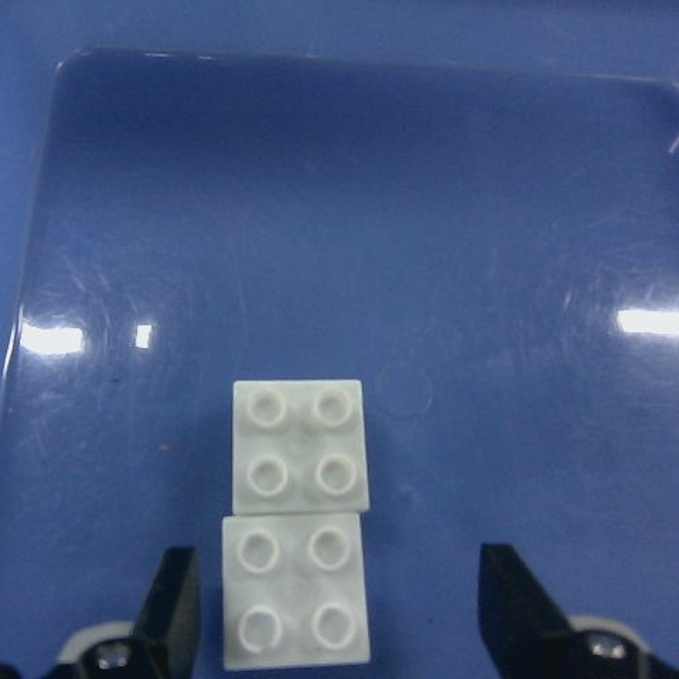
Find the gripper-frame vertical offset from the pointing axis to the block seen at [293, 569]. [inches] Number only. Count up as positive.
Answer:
+0.4
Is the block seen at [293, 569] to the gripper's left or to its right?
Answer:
left
